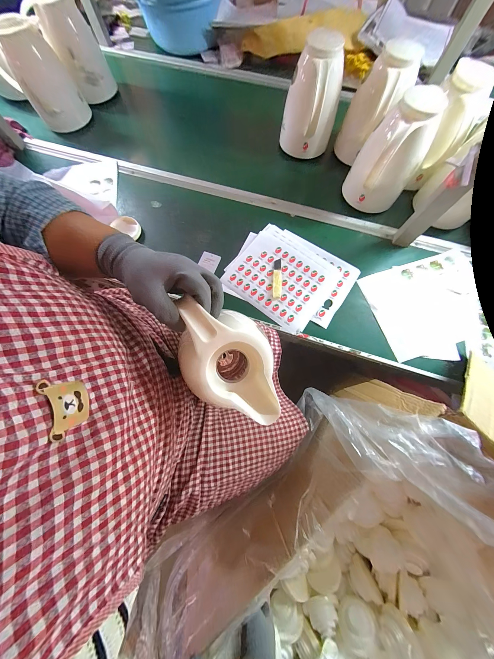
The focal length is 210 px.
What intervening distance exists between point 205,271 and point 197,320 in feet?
0.217

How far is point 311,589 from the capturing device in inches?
19.14

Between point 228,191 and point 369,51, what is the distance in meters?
0.619

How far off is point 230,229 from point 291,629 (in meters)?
0.934

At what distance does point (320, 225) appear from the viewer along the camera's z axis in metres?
0.572

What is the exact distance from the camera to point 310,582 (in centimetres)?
49.1

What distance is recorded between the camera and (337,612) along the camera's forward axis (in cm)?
47.8

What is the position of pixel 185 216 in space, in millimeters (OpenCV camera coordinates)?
(-169, -307, 582)

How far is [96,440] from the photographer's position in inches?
7.04

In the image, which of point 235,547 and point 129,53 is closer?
point 235,547

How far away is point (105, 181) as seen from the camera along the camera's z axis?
61.3cm

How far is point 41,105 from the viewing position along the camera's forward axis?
23.03 inches

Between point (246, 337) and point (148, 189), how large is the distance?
60.4 cm

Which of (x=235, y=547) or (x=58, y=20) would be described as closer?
(x=235, y=547)

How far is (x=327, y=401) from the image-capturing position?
1.421 ft

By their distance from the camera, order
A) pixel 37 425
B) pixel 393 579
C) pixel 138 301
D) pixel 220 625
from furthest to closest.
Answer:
1. pixel 393 579
2. pixel 220 625
3. pixel 138 301
4. pixel 37 425

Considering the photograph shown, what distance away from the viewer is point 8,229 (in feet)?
0.784

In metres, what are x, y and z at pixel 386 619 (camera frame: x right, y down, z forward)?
(0.292, 0.608, 0.447)

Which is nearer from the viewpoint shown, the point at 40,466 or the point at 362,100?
the point at 40,466

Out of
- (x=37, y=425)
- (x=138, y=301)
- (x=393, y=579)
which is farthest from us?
(x=393, y=579)

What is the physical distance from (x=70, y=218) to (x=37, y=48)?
25.98 inches

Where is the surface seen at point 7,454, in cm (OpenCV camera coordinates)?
(-14.7, 7.6, 13.1)

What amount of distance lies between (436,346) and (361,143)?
21.56 inches
